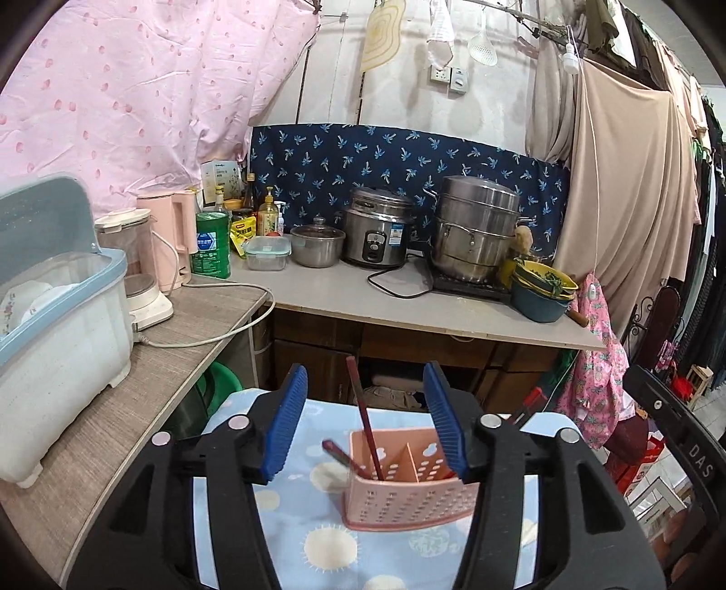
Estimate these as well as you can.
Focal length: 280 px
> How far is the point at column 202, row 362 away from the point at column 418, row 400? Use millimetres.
Looks like 1015 mm.
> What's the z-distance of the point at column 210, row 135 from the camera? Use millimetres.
Somewhere near 792 mm.
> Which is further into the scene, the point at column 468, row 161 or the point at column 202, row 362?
The point at column 468, row 161, I'd say.
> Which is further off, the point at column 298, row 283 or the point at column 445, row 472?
Farther: the point at column 298, row 283
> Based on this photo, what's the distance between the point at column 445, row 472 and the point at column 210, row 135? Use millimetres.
Close to 1170 mm.
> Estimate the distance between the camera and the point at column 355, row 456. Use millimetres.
It's roughly 227 mm from the lens.
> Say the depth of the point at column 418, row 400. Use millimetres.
Close to 1191 mm.
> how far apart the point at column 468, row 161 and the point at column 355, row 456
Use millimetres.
My estimate is 1140 mm.
